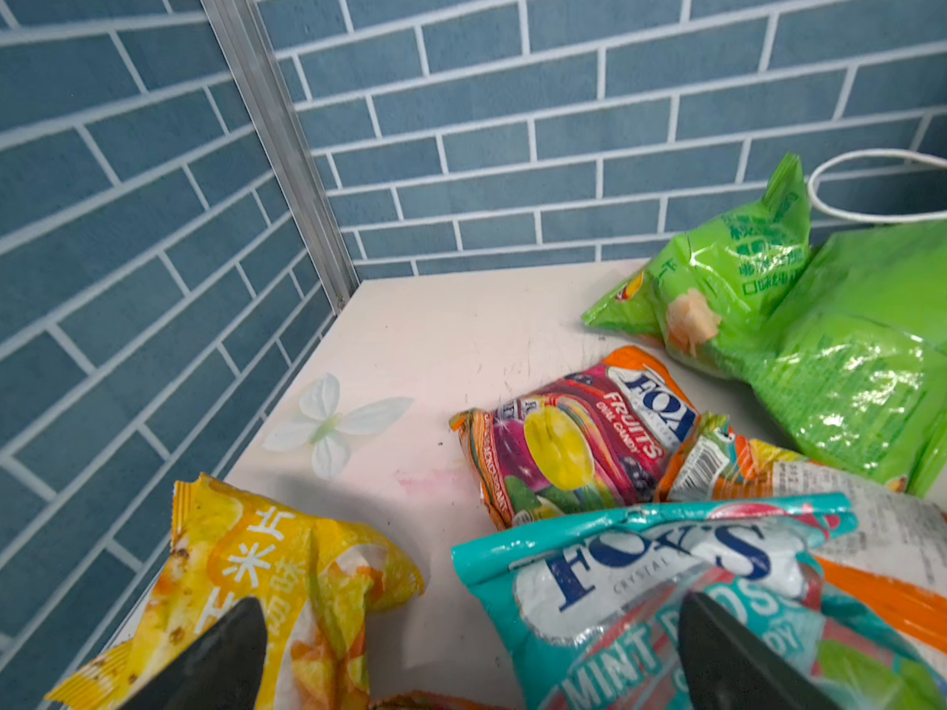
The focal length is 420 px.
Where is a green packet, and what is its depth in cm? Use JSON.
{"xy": [703, 296], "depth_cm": 24.7}
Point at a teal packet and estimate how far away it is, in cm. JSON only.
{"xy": [582, 583], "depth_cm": 13.0}
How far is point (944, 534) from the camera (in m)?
0.159
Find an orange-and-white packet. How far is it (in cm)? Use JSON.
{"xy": [919, 565], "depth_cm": 14.7}
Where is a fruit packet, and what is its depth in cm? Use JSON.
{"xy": [570, 449], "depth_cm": 21.4}
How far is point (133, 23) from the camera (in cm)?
29.8
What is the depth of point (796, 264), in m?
0.249
